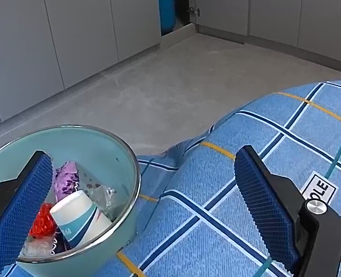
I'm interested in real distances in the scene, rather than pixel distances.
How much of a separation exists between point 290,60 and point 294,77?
220 mm

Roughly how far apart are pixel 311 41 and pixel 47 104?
1660 mm

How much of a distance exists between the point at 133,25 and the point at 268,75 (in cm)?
88.4

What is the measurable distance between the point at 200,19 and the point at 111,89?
994 mm

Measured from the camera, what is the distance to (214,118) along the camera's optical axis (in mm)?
1377

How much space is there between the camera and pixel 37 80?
129.1cm

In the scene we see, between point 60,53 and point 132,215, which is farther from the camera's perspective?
point 60,53

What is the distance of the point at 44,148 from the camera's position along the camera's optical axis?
1.326 ft

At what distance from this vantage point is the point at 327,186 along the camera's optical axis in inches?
11.04

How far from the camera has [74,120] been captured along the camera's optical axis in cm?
138.0

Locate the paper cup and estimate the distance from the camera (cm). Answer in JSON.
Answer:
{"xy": [80, 218], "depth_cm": 32.3}

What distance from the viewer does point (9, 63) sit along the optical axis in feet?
3.701

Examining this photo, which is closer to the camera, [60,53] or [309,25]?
[60,53]

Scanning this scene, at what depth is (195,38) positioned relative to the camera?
6.922 ft

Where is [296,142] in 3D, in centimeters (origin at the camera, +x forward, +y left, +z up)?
(32.9, -15.5, -1.1)

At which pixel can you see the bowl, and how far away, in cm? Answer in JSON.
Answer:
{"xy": [5, 168], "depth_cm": 36.3}

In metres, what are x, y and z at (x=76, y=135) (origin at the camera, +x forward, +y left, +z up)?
(0.399, 0.134, 0.001)

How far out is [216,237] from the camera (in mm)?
240

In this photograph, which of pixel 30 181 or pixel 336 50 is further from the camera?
pixel 336 50
